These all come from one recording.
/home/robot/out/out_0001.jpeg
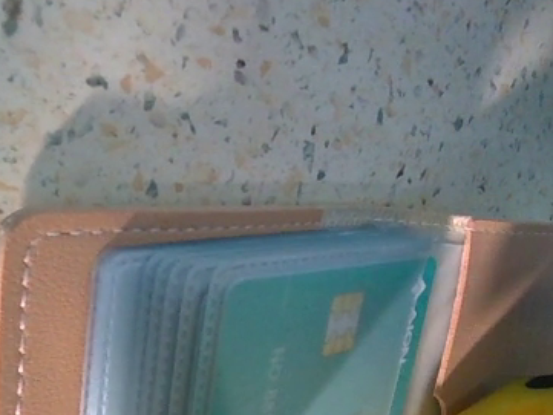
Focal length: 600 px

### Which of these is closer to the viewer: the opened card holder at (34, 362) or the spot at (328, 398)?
the opened card holder at (34, 362)

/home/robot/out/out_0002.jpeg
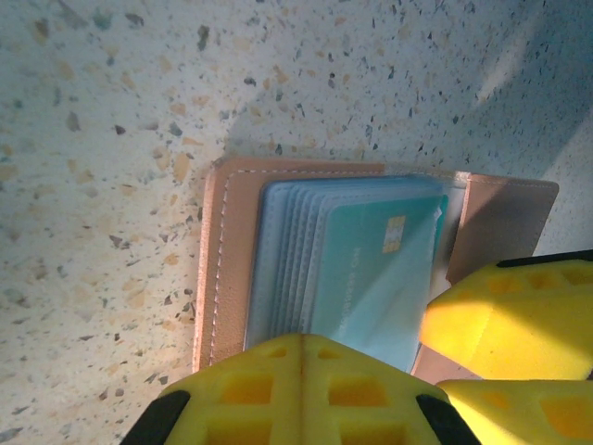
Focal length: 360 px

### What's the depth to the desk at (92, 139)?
0.060 m

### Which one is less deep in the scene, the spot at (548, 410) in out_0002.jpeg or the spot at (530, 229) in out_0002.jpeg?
the spot at (548, 410) in out_0002.jpeg

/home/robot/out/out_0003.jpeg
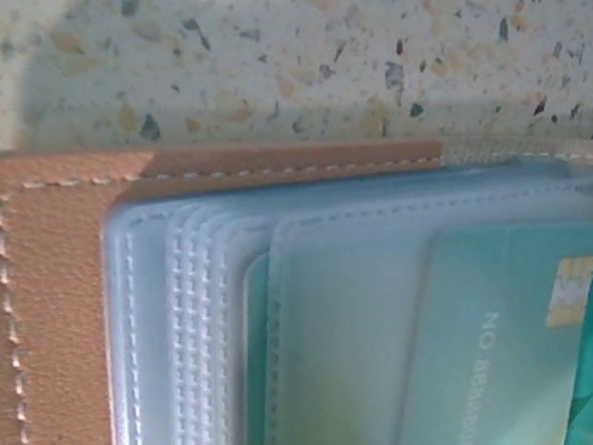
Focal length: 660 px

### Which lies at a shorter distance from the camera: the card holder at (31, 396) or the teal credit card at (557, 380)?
the card holder

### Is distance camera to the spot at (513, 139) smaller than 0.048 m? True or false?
false

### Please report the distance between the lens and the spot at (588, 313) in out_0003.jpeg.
0.100 m

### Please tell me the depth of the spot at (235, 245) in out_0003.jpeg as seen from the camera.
0.069 m

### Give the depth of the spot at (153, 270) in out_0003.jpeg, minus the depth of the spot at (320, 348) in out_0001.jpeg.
-0.029 m

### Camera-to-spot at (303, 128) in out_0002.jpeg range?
0.089 m

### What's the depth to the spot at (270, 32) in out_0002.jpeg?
0.075 m

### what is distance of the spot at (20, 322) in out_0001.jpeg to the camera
0.071 m

